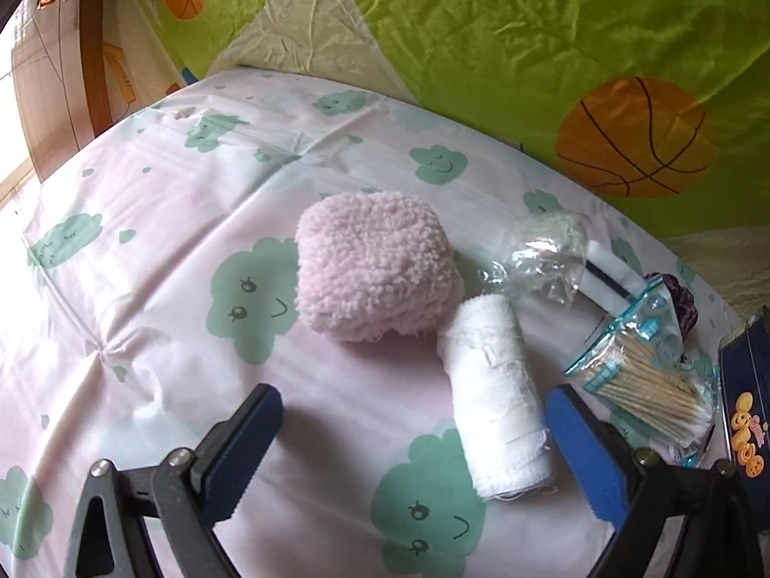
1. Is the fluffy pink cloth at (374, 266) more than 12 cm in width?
No.
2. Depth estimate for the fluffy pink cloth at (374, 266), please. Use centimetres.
12.2 cm.
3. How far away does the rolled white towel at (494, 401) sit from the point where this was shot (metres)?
0.116 m.
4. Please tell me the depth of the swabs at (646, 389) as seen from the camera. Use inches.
5.4 in.
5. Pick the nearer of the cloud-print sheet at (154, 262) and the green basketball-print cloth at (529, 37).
The cloud-print sheet.
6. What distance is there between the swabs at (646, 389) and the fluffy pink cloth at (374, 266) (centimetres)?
15.2 cm.
